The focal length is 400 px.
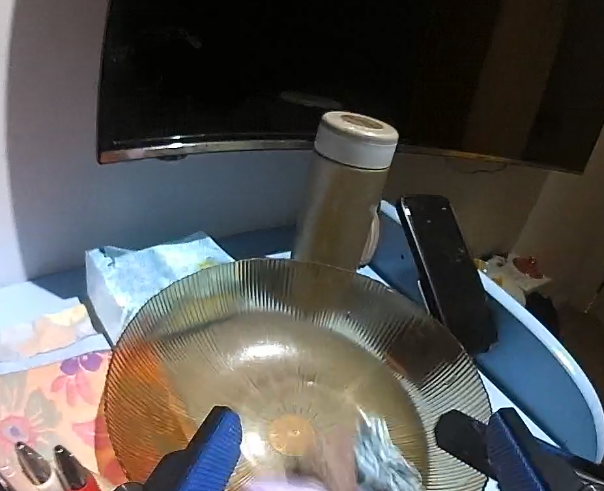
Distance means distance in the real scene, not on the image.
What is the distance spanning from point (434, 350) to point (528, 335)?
10.7 cm

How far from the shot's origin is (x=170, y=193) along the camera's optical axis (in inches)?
17.34

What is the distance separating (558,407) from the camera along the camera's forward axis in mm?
312

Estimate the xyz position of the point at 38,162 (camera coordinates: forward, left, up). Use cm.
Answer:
(33.1, 26.4, 9.1)

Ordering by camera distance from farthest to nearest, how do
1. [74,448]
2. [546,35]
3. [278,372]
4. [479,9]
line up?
[546,35]
[479,9]
[278,372]
[74,448]

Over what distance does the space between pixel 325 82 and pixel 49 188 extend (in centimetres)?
28.9

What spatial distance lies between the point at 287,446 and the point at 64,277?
30.8 centimetres

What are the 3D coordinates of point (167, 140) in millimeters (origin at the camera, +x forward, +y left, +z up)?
(298, 107, 84)

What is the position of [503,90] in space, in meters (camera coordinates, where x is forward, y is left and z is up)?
(0.471, -0.263, 0.222)

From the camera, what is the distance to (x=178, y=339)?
334 mm

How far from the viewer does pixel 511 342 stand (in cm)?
35.8

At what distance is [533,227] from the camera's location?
108.6 centimetres

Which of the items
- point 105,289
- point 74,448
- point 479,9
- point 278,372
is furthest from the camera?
point 479,9

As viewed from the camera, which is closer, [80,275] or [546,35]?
[80,275]

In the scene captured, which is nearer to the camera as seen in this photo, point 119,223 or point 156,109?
point 156,109

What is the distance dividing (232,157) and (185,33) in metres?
0.211

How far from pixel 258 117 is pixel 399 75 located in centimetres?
15.5

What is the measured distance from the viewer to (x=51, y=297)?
0.365m

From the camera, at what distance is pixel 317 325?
15.34 inches

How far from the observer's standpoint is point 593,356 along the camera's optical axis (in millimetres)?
1739

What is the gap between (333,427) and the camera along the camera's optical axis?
29.8 centimetres

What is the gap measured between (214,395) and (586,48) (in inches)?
30.07
